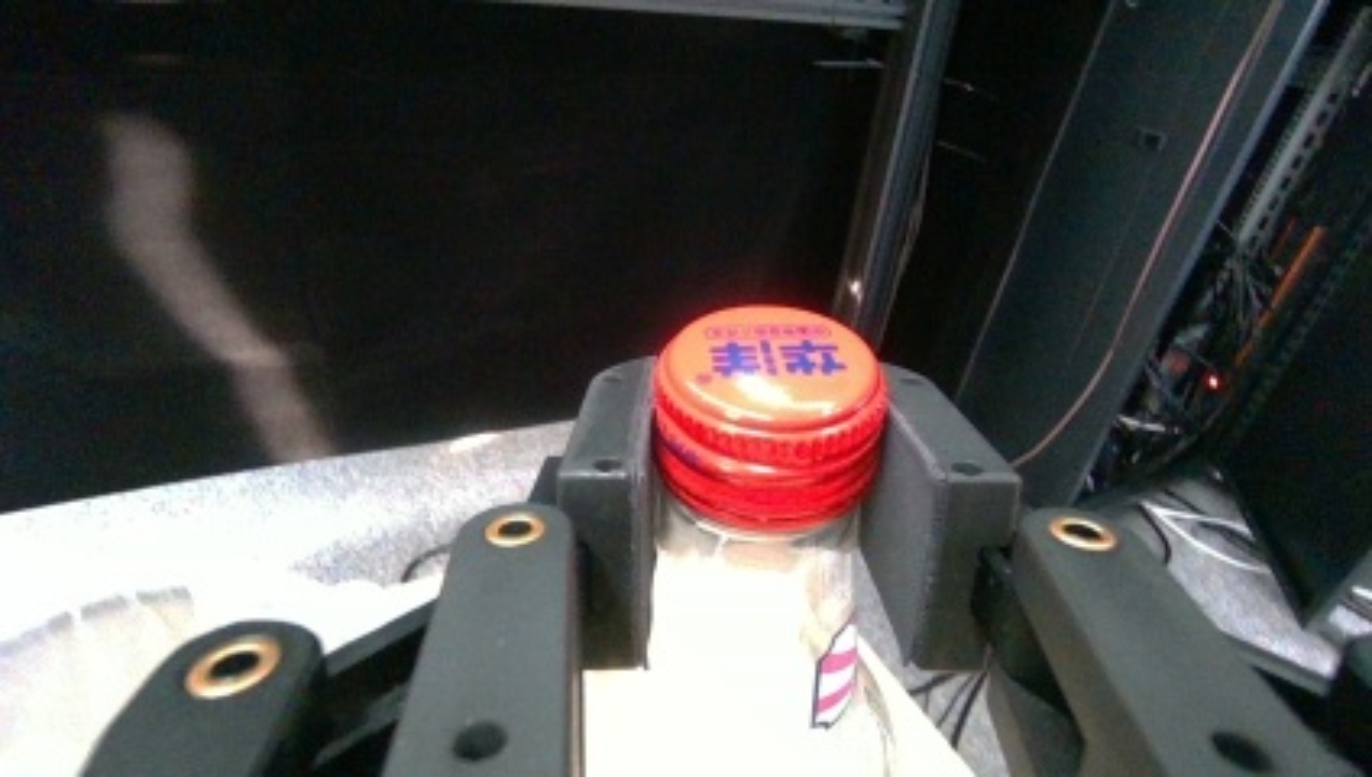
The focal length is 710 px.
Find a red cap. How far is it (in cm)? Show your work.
Pixel: (768, 383)
Opposite edges: (655, 417), (885, 417)
Span in the image = 885 - 655 = 230 px
Physical span: about 2.8 cm
Depth = focal length * physical span / span in the image = 710 * 2.8 / 230 = 8.6 cm
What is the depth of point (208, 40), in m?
0.895
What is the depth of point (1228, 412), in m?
1.653
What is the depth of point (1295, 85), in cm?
137.3
